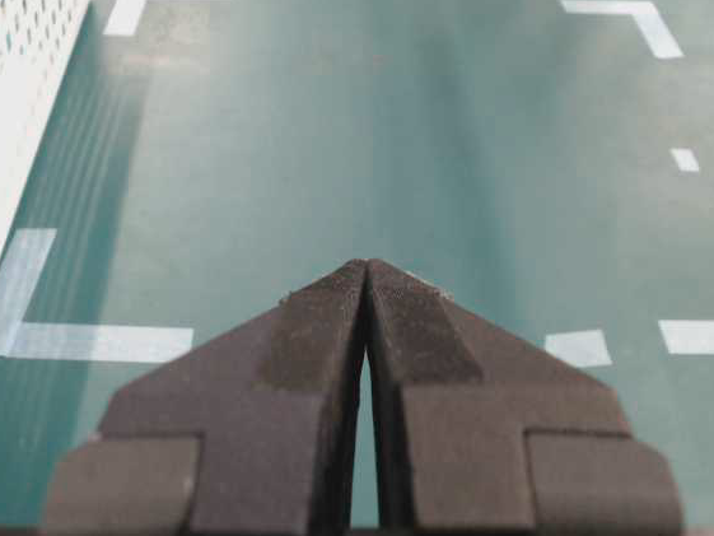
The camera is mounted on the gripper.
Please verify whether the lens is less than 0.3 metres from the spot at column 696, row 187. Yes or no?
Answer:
no
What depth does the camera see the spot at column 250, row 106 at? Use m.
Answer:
Around 0.446 metres.
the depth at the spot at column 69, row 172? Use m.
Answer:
0.396 metres from the camera.
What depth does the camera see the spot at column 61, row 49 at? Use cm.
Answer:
I'd estimate 44.4 centimetres.
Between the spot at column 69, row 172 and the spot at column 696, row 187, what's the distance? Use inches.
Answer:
~12.5 inches
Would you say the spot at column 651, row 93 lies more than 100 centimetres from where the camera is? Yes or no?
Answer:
no
